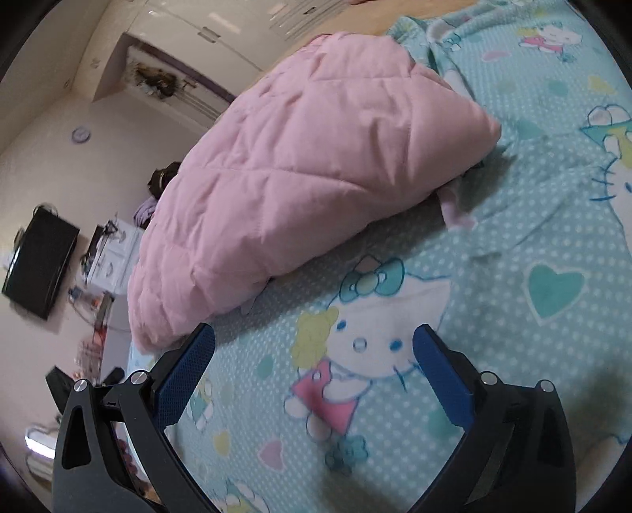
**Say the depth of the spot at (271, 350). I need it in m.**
0.174 m

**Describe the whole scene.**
A puffy pink quilted item lies bunched up on a turquoise sheet printed with cartoon cats, with the dark jaws of a gripper in front. Behind it, the tilted view shows a light-coloured wall with a black screen, a small white drawer unit and some clutter. White cabinets are at the top.

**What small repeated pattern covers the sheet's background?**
White polka dots

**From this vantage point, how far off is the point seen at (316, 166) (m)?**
0.115 m

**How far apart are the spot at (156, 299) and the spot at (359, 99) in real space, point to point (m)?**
0.265 m

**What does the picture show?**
A gripper's open jaws in front of a bunched pink quilted item on a turquoise cartoon-print sheet in a room.

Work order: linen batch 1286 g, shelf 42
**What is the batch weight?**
1286 g

